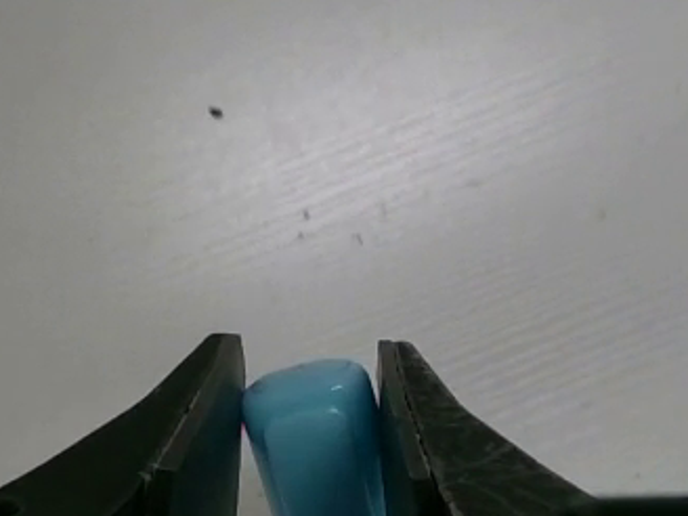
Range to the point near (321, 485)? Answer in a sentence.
I'd say 135 millimeters.
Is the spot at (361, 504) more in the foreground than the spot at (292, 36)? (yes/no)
yes
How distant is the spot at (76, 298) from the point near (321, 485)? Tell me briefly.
~149 millimeters
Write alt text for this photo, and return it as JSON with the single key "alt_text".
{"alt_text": "A glossy blue object between two dark gripper fingers, seen against a pale surface with a few dark specks."}
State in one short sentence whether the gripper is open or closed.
The gripper is partly open, with its fingers closed around an object.
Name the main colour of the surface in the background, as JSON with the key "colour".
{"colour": "light grey"}
